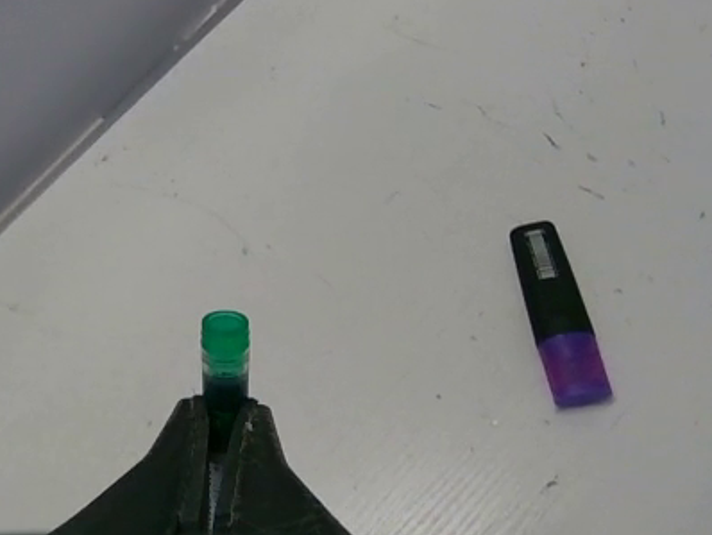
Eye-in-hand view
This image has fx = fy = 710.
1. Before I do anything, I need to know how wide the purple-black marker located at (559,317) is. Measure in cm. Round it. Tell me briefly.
The breadth of the purple-black marker located at (559,317) is about 3 centimetres.
